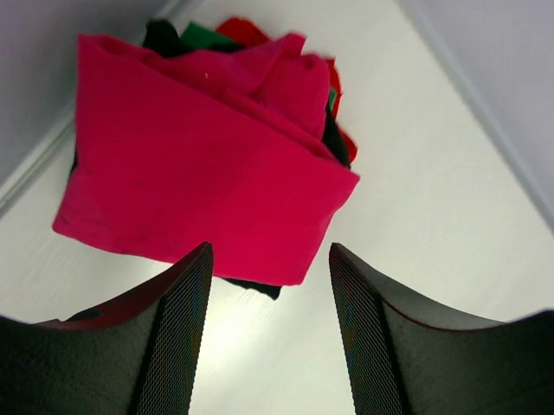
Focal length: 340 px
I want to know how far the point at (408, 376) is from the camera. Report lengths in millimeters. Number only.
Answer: 65
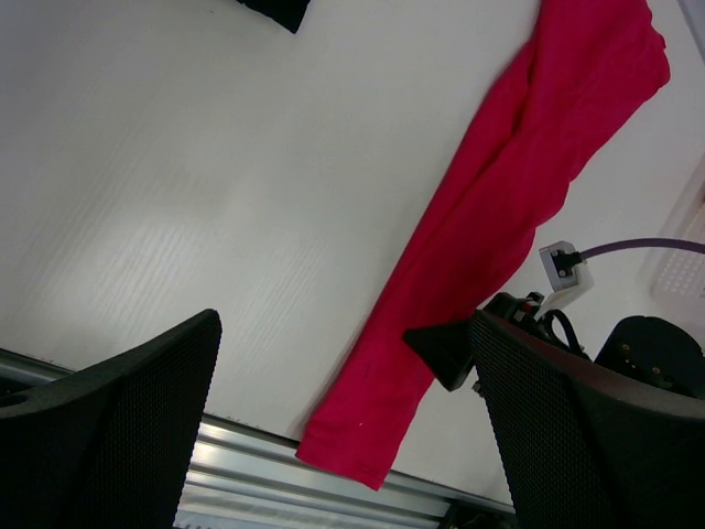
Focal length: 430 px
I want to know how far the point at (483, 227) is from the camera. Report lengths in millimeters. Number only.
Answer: 473
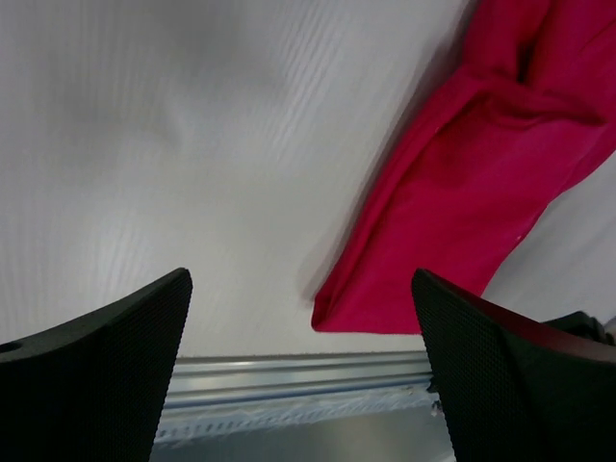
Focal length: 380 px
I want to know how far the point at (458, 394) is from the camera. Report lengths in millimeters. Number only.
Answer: 111
